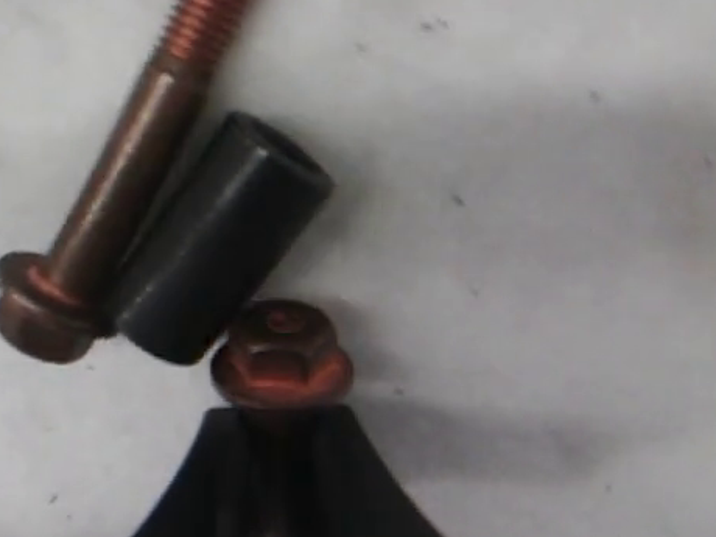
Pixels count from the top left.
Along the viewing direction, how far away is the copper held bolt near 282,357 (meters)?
About 0.104 meters
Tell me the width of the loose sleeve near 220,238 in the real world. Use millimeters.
About 17 millimeters
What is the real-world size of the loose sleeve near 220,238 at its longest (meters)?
About 0.035 meters
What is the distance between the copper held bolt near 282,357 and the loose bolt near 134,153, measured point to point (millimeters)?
About 35 millimeters
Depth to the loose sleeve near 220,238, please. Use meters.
About 0.101 meters
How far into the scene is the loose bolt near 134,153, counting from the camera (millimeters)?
About 105 millimeters
